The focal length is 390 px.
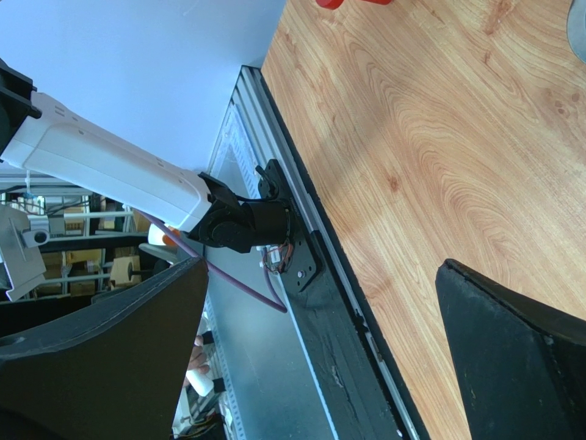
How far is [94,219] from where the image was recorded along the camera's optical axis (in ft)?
13.78

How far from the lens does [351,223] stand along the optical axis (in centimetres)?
45.8

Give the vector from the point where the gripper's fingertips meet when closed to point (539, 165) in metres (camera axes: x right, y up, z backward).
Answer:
(0.164, 0.055, -0.115)

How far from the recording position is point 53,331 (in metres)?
0.08

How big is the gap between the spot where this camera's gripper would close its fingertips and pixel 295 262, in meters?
0.41

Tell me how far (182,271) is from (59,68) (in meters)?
0.64

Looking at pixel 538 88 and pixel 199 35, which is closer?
pixel 538 88

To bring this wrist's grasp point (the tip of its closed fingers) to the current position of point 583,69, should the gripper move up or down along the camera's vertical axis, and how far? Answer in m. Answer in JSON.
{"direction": "up", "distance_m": 0.113}

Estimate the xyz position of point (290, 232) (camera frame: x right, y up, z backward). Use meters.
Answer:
(-0.002, -0.018, -0.557)

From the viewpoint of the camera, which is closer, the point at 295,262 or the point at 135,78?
the point at 295,262

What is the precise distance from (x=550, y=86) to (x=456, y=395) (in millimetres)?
262

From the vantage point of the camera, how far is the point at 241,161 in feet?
2.38

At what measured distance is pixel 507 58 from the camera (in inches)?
11.07

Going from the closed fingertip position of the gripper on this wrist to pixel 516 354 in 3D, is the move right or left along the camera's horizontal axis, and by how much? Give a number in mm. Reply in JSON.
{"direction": "right", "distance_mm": 39}

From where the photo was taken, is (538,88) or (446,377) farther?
(446,377)

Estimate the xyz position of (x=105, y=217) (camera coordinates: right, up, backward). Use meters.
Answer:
(-1.937, 0.028, -4.229)

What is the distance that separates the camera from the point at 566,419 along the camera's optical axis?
0.215 feet

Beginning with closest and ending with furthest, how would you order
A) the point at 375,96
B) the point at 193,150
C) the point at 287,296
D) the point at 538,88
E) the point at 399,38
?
the point at 538,88 < the point at 399,38 < the point at 375,96 < the point at 287,296 < the point at 193,150

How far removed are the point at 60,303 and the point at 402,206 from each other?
506.1 centimetres

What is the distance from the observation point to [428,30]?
0.34m

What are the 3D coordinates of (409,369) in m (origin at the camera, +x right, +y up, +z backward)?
(0.117, -0.149, -0.386)

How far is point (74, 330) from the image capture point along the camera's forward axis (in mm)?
83

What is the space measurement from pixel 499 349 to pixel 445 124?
0.919 feet

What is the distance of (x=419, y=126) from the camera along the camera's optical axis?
359 mm

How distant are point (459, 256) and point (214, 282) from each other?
2.173ft

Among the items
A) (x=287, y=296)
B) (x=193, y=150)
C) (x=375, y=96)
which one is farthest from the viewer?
(x=193, y=150)

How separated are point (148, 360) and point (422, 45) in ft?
1.16
